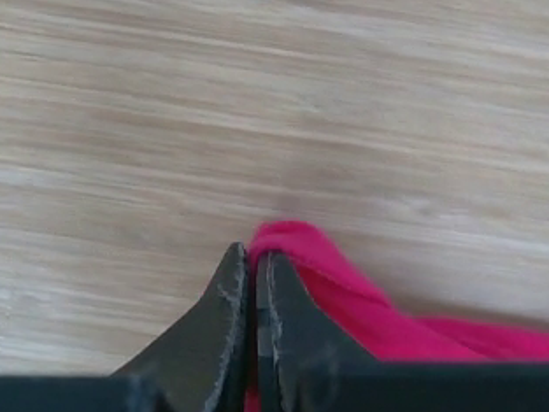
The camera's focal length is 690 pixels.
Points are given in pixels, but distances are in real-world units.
Operator: Between point x=362, y=123 and point x=88, y=111, how far is it? No need to be exact. Tell me briefly.
Robot: Approximately 71mm.
Operator: please estimate depth for point x=362, y=123
No need to be exact. Answer in a sentence.
Robot: I'd say 180mm.
Operator: Estimate the distance between the camera and point x=514, y=118. No need to be exact. Tell me briefly.
Robot: 181mm or so.
Operator: what is distance of point x=269, y=206 to the camera
No need to be exact. Tell me briefly.
Robot: About 180mm.
Operator: How long would a straight line from point x=269, y=206 to point x=514, y=118 be? No need to be exact. Tell me briefly.
Robot: Roughly 69mm in a straight line.
Operator: distance from camera to point x=532, y=202? No need to be exact. Tell me briefly.
Robot: Around 183mm.
Operator: Estimate the real-world distance between point x=532, y=202 and point x=269, y=209. No need to be exact. Tell me briefly.
Robot: Straight line: 70mm.
